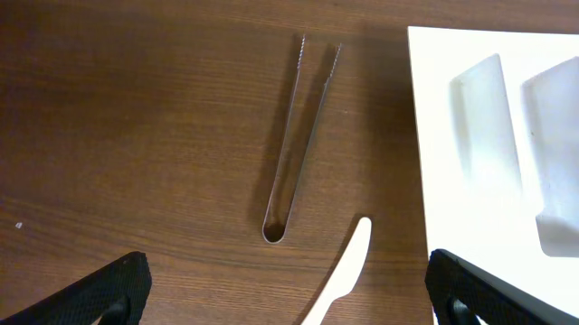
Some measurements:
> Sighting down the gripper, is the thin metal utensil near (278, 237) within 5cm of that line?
nope
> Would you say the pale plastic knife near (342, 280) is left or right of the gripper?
right
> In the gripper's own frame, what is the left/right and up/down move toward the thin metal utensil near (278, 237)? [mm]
left: 12mm, down: 118mm
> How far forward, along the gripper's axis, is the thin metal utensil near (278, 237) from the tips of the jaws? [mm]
152mm
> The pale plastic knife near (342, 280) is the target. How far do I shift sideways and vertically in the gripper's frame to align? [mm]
right: 49mm, down: 147mm
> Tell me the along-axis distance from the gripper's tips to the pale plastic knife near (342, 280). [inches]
5.0in
